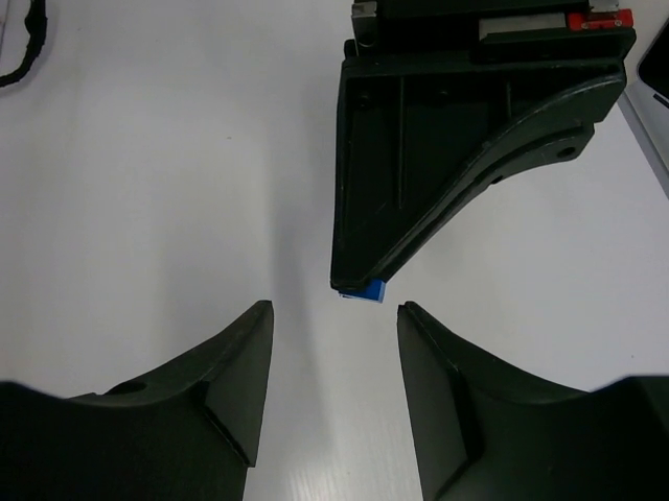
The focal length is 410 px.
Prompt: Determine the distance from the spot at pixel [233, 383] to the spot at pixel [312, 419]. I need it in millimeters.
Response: ~244 mm

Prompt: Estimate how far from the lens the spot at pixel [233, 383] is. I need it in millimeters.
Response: ~92 mm

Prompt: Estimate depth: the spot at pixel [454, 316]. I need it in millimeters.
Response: ~369 mm

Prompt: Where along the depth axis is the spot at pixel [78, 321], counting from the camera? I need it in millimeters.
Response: ~313 mm

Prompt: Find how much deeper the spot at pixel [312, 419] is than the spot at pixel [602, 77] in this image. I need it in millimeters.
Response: ~180 mm

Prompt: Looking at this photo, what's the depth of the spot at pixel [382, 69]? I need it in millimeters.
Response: ~148 mm

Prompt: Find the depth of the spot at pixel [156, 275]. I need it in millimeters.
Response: ~338 mm

